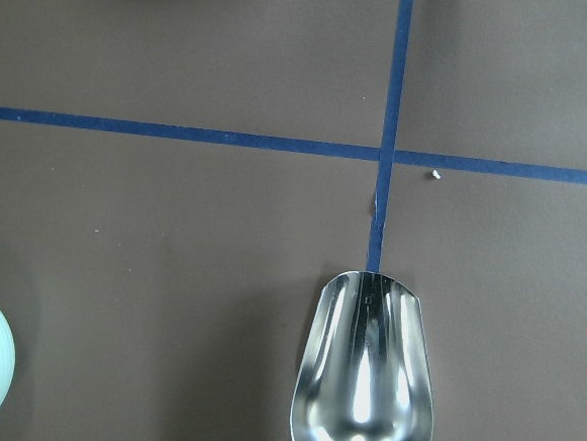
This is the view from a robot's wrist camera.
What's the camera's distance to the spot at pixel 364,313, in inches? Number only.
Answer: 13.3
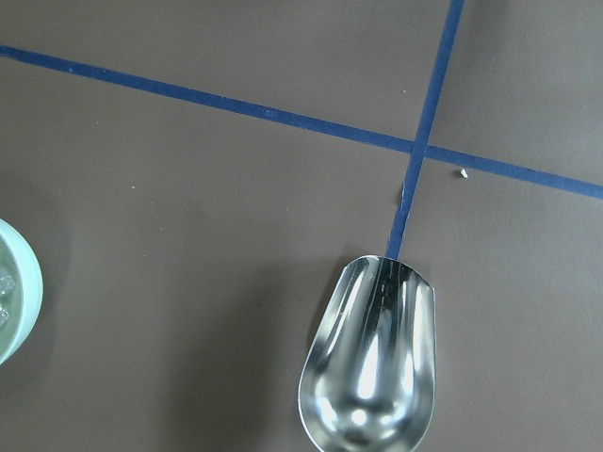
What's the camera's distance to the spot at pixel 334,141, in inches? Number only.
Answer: 13.6
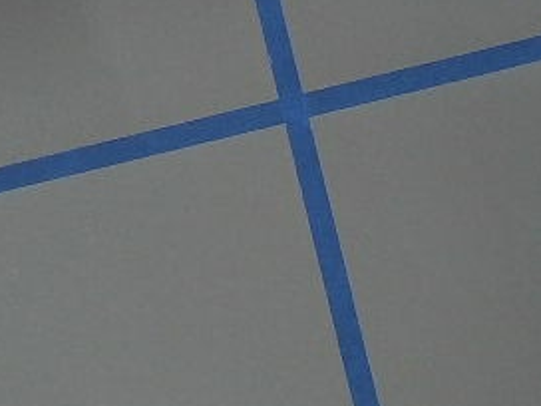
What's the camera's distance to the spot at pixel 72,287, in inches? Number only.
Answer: 14.8
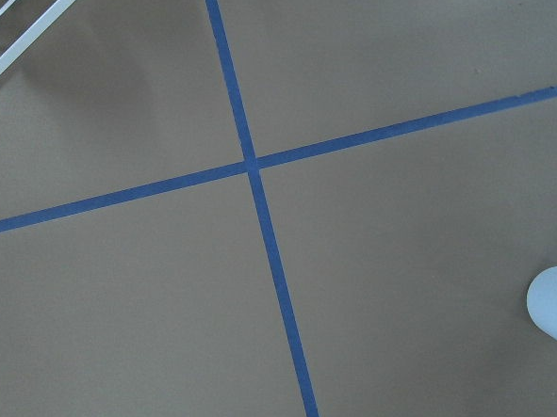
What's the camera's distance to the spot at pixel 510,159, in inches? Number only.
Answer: 14.7
